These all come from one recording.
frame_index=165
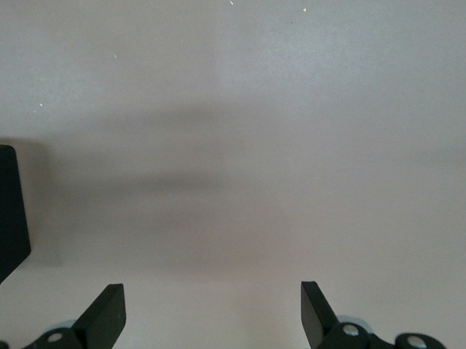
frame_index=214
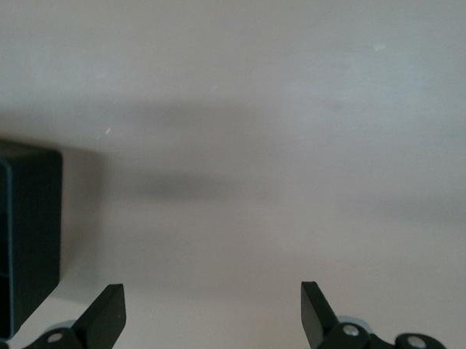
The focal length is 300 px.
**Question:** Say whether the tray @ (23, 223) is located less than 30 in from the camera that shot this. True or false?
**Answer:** true

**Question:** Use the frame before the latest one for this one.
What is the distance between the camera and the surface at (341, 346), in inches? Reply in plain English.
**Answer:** It's about 3.8 in away.

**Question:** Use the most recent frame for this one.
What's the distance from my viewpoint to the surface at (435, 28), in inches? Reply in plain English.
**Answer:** The camera is 13.2 in from the surface at (435, 28).

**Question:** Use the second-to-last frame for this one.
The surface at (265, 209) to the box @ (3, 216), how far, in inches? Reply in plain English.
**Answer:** 17.6 in or so.

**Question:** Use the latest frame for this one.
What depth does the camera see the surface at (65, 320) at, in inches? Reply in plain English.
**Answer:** 19.2 in, roughly.

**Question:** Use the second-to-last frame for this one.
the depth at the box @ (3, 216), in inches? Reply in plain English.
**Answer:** It's 19.7 in away.

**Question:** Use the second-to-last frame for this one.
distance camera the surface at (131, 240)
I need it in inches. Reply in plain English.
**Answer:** Approximately 22.6 in.

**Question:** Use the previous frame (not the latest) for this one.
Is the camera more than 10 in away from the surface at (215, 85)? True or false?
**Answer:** true

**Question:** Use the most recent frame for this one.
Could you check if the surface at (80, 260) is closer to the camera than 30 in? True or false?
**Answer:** true

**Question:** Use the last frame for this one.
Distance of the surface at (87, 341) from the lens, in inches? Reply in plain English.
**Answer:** Depth: 4.4 in.

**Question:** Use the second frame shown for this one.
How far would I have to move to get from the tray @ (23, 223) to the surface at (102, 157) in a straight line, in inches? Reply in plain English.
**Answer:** About 4.9 in apart.

